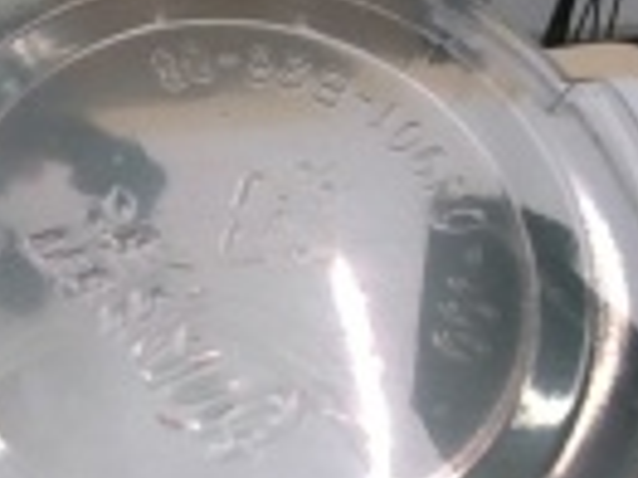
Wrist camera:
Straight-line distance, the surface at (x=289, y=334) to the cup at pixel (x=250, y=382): 0.5 cm.
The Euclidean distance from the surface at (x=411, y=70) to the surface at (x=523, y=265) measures 2.0 cm.
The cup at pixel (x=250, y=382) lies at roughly 8.3 cm from the camera.
